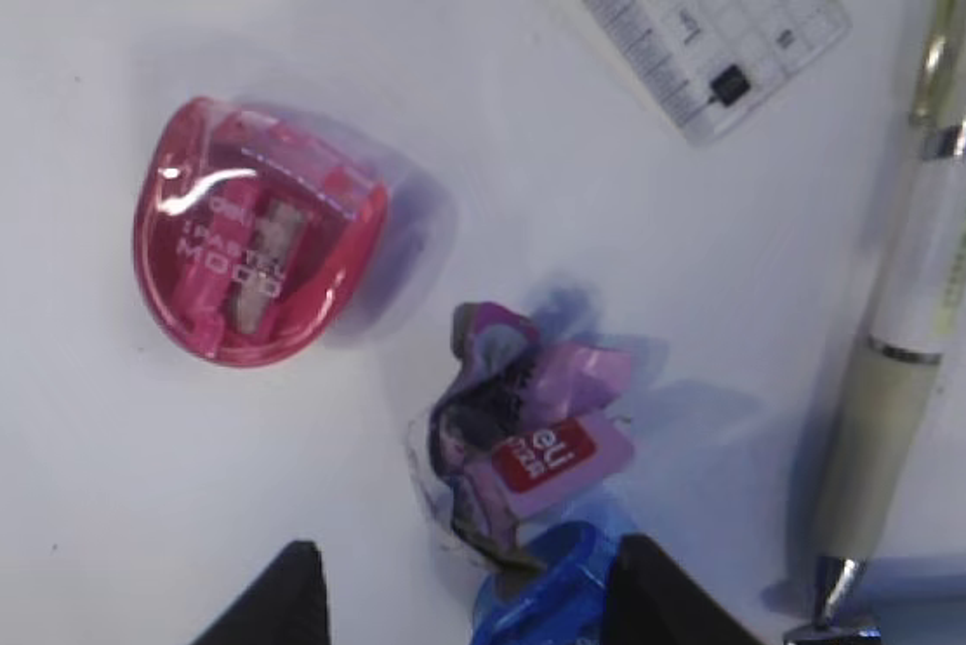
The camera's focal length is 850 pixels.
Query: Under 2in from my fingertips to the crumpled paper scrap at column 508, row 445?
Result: Yes.
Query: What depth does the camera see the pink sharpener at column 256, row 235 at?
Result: About 5.4in.
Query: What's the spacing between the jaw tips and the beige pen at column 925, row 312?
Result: About 3.4in.
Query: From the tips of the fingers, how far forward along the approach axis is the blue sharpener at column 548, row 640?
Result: About 0.9in.
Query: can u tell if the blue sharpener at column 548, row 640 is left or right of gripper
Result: Right.
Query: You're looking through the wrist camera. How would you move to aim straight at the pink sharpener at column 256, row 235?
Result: Left: 1.3in, then up: 1.5in.
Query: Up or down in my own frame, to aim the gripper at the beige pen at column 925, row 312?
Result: Up.
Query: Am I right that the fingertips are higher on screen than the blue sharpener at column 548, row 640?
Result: Yes.
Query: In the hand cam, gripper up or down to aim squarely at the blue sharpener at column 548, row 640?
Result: Down.
